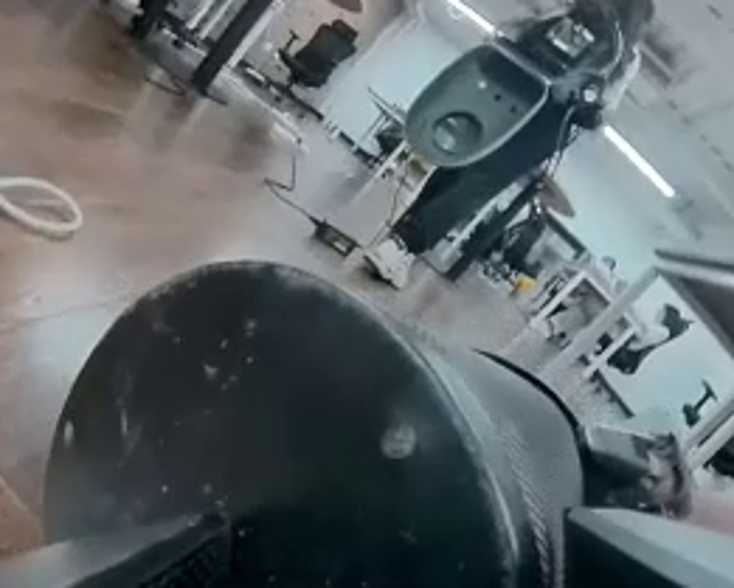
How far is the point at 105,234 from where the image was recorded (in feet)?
1.58

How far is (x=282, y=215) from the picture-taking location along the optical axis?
104.9 cm

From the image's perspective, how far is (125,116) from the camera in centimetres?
83.0

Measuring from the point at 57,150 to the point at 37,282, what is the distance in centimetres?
30.7

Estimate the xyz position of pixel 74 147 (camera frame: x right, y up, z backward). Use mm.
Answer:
(-449, 225, -581)

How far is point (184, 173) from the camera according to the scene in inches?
32.23

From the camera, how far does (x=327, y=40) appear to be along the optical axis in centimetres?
396.3

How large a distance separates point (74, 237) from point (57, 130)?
290mm

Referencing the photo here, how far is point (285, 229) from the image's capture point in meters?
0.98

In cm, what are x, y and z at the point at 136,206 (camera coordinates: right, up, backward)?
(-33.5, 12.8, -58.6)

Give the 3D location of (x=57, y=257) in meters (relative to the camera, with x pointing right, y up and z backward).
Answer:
(-0.317, 0.040, -0.393)

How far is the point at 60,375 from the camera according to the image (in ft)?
0.98

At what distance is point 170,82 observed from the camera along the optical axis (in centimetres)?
137.2

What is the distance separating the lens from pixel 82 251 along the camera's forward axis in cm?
42.8
